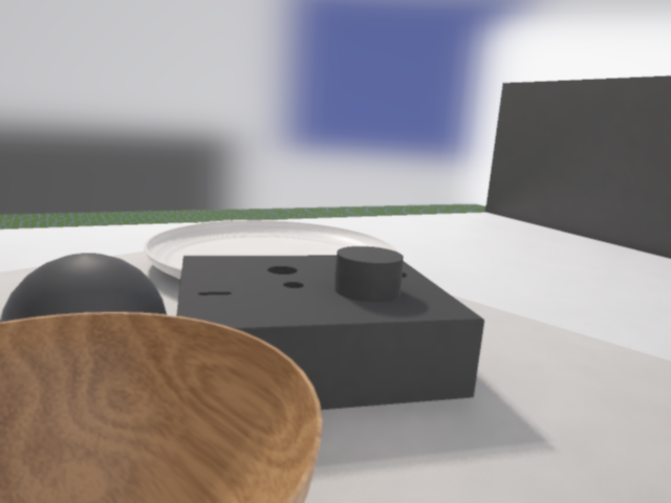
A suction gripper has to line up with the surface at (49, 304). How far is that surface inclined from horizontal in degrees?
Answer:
50°.
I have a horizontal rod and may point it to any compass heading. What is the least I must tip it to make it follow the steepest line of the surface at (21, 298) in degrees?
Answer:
50°.
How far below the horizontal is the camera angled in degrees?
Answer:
14°.
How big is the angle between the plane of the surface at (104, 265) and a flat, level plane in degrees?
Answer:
21°.
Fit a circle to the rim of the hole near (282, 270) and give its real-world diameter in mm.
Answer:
18 mm.
